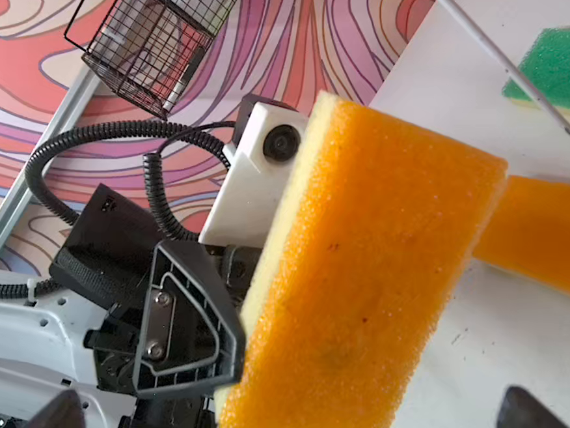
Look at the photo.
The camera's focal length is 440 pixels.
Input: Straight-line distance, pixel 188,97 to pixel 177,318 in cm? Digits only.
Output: 53
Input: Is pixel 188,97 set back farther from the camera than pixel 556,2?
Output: yes
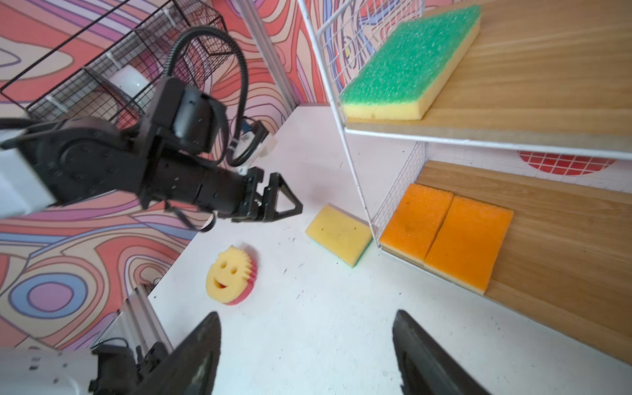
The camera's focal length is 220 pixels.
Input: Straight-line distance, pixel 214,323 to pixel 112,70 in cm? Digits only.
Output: 58
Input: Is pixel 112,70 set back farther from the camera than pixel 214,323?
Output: yes
